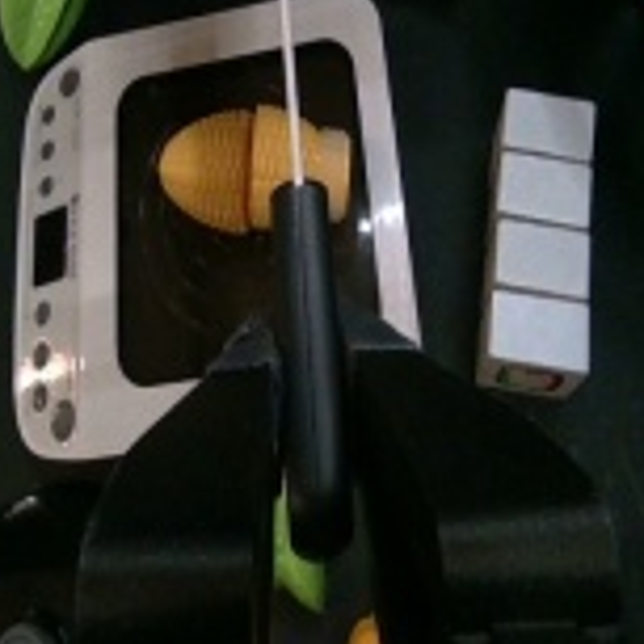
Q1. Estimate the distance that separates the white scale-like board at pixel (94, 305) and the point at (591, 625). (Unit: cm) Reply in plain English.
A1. The distance is about 24.1 centimeters.

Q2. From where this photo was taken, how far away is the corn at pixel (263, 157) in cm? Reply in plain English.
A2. It's about 25.6 centimeters away.

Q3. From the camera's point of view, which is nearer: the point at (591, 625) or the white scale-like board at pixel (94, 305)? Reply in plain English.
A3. It looks like the point at (591, 625) is nearer.

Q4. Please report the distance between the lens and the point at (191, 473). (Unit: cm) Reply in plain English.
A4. Looks like 8.1 centimeters.

